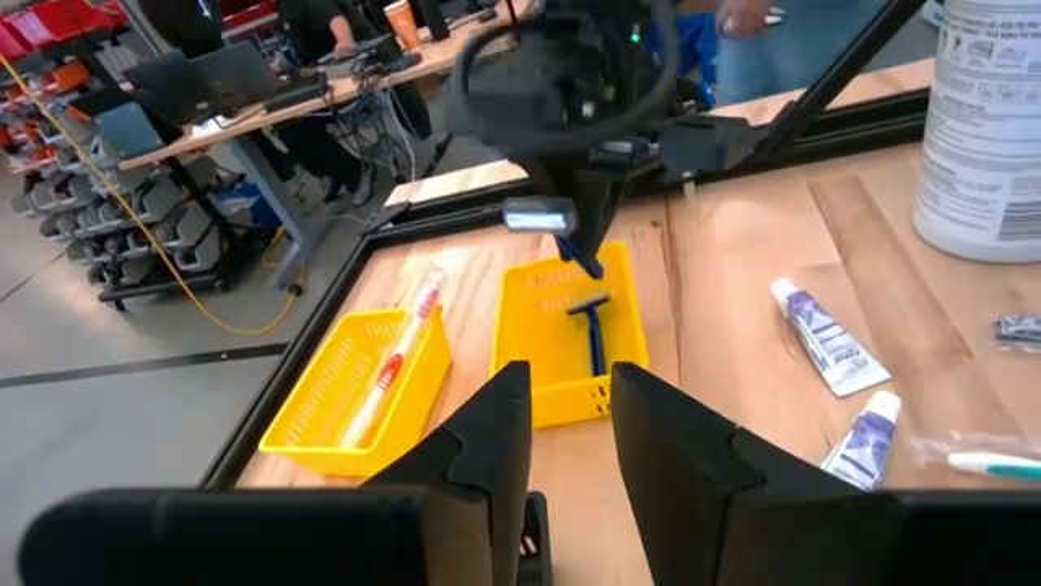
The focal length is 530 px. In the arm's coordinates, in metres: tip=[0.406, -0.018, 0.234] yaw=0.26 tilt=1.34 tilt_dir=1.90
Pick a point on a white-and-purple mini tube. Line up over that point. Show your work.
White-and-purple mini tube: pixel (851, 371)
Spot straight below the gripper: below the image
Offset right in the image ≈ 0.151 m
Offset up in the image ≈ 0.180 m
Image right, in the arm's axes = (cos(yaw), sin(yaw)) = (cos(0.26), sin(0.26)) = (0.966, 0.257)
Image up, in the arm's axes = (-sin(yaw), cos(yaw)) = (-0.257, 0.966)
Move = offset right · image right + offset up · image up = 0.151 · (0.966, 0.257) + 0.180 · (-0.257, 0.966) = (0.100, 0.213) m
New position = tip + move = (0.406, -0.018) + (0.100, 0.213) = (0.506, 0.195) m
Distance to move = √(0.100² + 0.213²) = 0.235 m
Lined up to begin with (within 0.02 m)? 0.235 ≥ 0.02, so no
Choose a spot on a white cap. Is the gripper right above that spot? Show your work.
White cap: pixel (884, 404)
Spot straight below the gripper: below the image
Offset right in the image ≈ 0.150 m
Offset up in the image ≈ 0.141 m
Image right, in the arm's axes = (cos(yaw), sin(yaw)) = (cos(0.26), sin(0.26)) = (0.966, 0.257)
Image up, in the arm's axes = (-sin(yaw), cos(yaw)) = (-0.257, 0.966)
Move = offset right · image right + offset up · image up = 0.150 · (0.966, 0.257) + 0.141 · (-0.257, 0.966) = (0.109, 0.175) m
New position = tip + move = (0.406, -0.018) + (0.109, 0.175) = (0.515, 0.157) m
Distance to move = √(0.109² + 0.175²) = 0.206 m
Lined up (within 0.02 m)? 0.206 ≥ 0.02, so no
